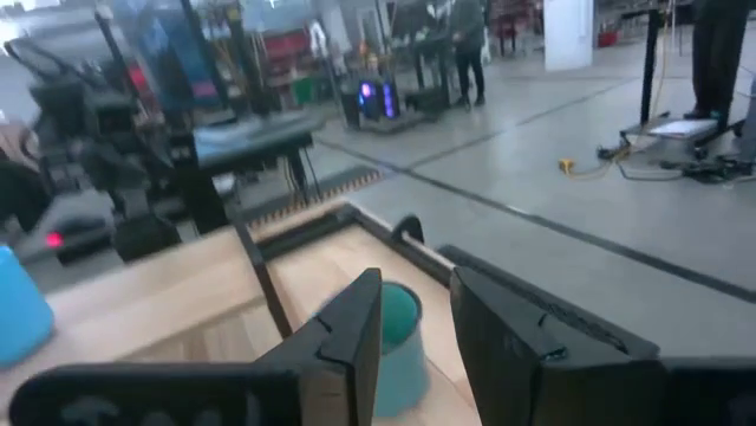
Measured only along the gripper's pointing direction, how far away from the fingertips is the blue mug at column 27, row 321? 19.1 cm.
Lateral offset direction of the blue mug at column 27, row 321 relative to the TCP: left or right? Left.
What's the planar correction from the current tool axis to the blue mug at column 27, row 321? Left by 32.9 cm / down by 15.6 cm.
